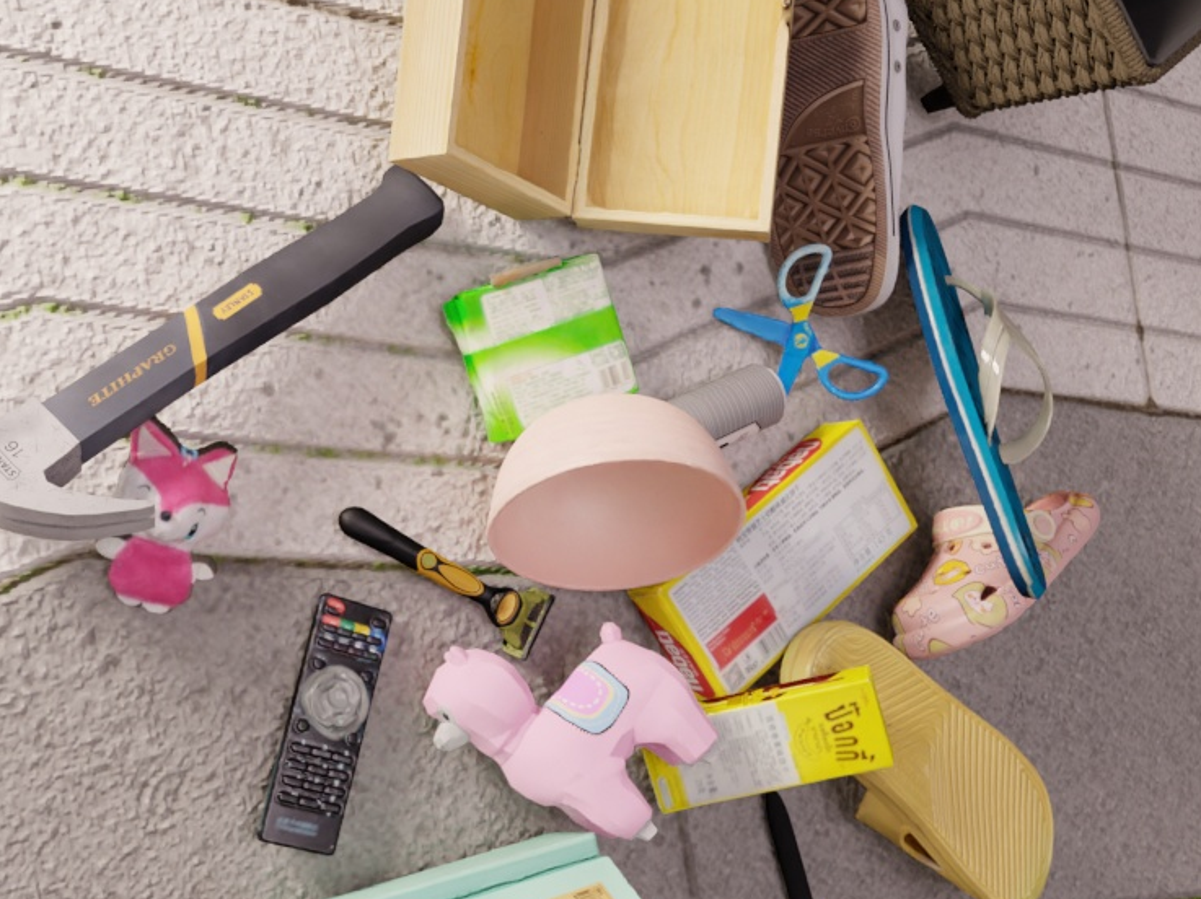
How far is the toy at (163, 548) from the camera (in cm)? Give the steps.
Endpoints: (214, 443), (158, 614)
Real size ≈ 9.5 cm
Apparent size = √((214 − 158)² + (614 − 443)²) = 180 px
Focal length ≈ 1500 px
Distance = focal length × real size / apparent size = 1500 × 9.5 / 180 = 79.2 cm
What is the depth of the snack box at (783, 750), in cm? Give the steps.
Endpoints: (646, 769), (883, 715)
Real size ≈ 15.0 cm
Apparent size = √((883 − 646)² + (769 − 715)²) = 243 px
Distance = focal length × real size / apparent size = 1500 × 15.0 / 243 = 92.6 cm
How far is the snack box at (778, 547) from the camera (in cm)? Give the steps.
Endpoints: (669, 658), (886, 463)
Real size ≈ 19.3 cm
Apparent size = √((886 − 669)² + (658 − 463)²) = 292 px
Distance = focal length × real size / apparent size = 1500 × 19.3 / 292 = 99.1 cm
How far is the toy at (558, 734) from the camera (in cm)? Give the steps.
Endpoints: (423, 696), (656, 831)
Real size ≈ 15.7 cm
Apparent size = √((656 − 423)² + (831 − 696)²) = 269 px
Distance = focal length × real size / apparent size = 1500 × 15.7 / 269 = 87.5 cm
